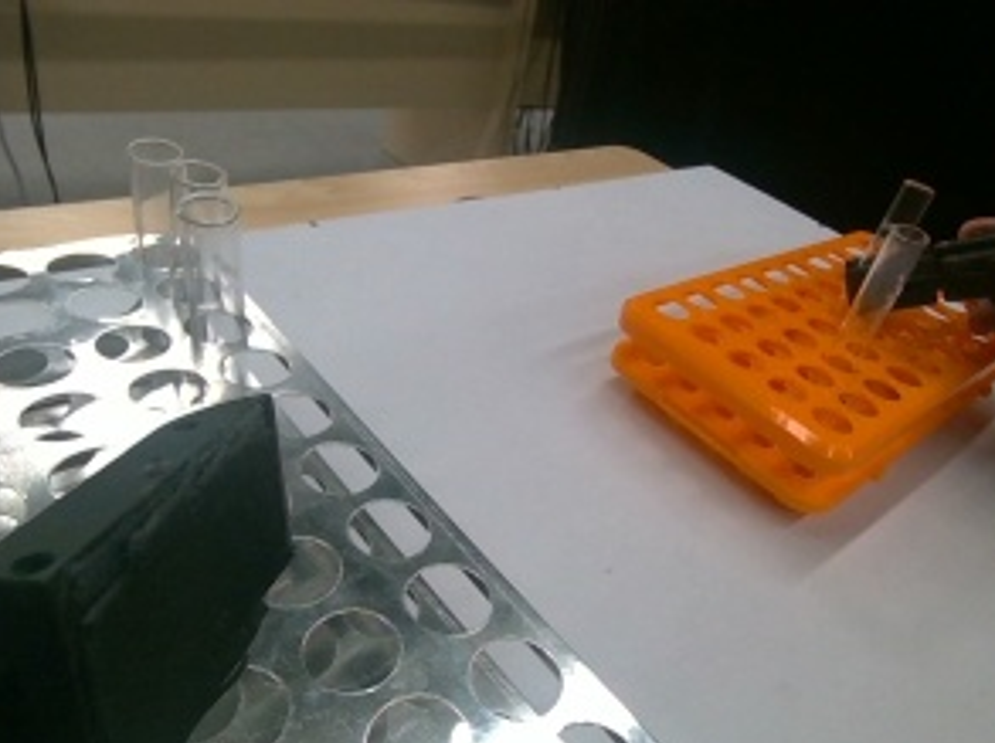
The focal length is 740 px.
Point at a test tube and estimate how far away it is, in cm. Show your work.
Position in the image: (901, 245)
Opposite edges: (857, 333), (912, 224)
Apparent size = sqrt((912 - 857)**2 + (333 - 224)**2) = 122 px
Actual size ~ 5.6 cm
Distance = focal length * actual size / apparent size = 740 * 5.6 / 122 = 34.0 cm
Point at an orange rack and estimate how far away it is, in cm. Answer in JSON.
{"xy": [806, 398], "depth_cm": 30.6}
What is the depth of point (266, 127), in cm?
226.1
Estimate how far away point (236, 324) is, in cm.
22.0
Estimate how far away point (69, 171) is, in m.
1.706
